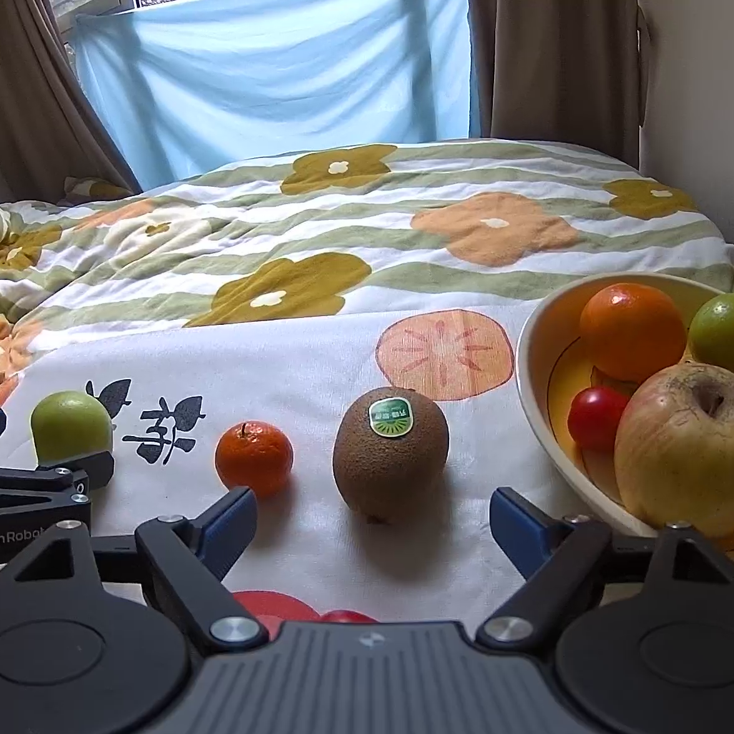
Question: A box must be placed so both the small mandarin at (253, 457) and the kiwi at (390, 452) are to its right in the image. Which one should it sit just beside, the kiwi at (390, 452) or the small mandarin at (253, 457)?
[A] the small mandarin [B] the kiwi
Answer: [A]

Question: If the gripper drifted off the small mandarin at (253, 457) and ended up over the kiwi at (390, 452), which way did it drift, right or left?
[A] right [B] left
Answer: [A]

